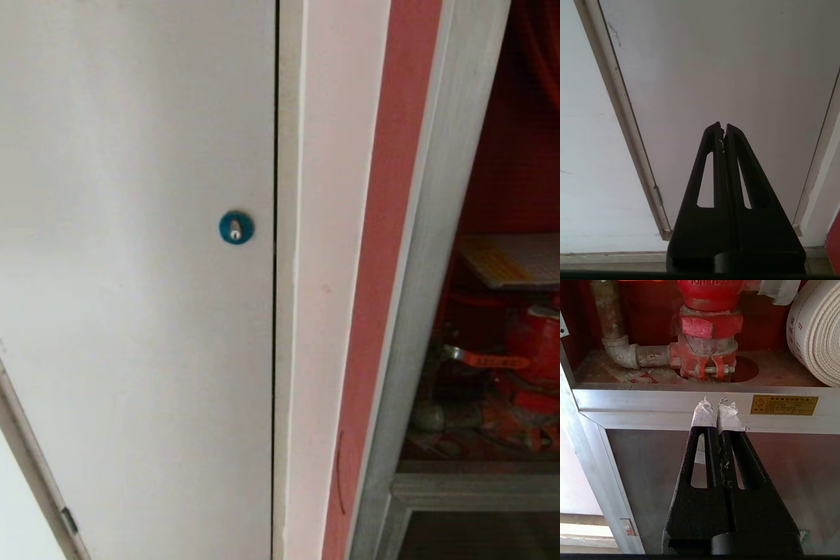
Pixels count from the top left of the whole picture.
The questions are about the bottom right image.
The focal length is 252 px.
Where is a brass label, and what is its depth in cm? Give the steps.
Position in the image: (783, 404)
Opposite edges: (751, 404), (816, 405)
Size in the image = sqrt((816 - 751)^2 + (405 - 404)^2) = 65 px
True size: about 9.1 cm
Distance = focal length * true size / size in the image = 252 * 9.1 / 65 = 35.3 cm
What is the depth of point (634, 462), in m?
0.47
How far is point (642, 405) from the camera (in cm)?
37.9
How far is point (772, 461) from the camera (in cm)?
44.3
